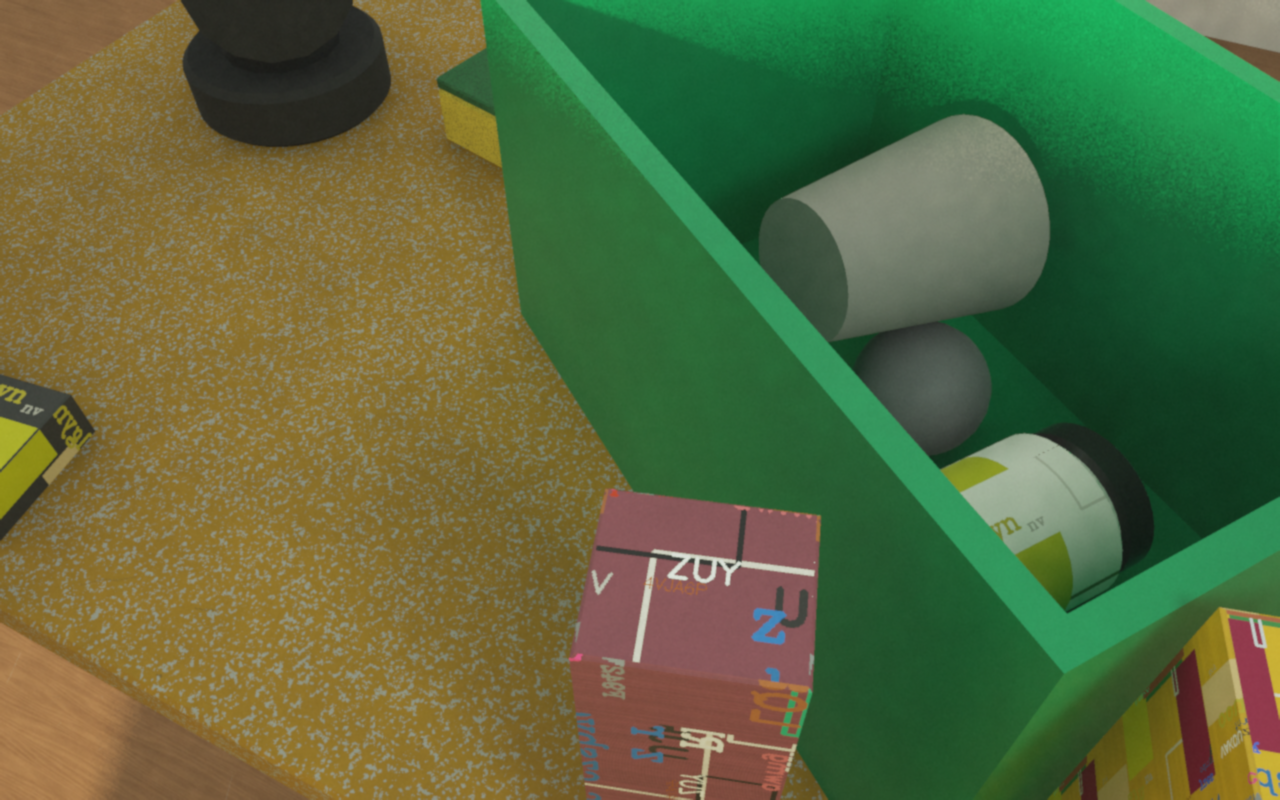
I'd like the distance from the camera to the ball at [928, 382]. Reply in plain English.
The ball at [928, 382] sits about 39.5 cm away.
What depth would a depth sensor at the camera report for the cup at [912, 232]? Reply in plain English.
Roughly 36.6 cm from the viewpoint.
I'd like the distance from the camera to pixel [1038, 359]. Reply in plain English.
Looks like 45.8 cm.
